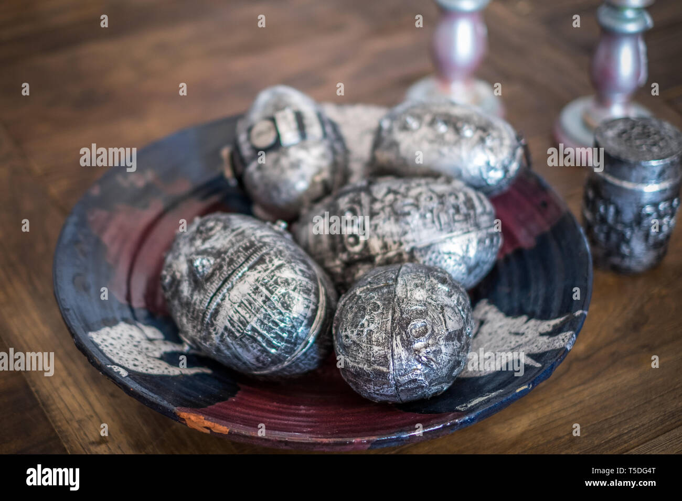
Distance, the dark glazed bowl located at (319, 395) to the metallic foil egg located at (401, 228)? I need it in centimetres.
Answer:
9.4
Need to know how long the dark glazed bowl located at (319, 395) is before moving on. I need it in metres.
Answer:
0.267
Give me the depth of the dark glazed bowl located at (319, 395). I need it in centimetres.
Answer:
50.4
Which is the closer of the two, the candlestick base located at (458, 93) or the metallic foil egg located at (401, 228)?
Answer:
metallic foil egg
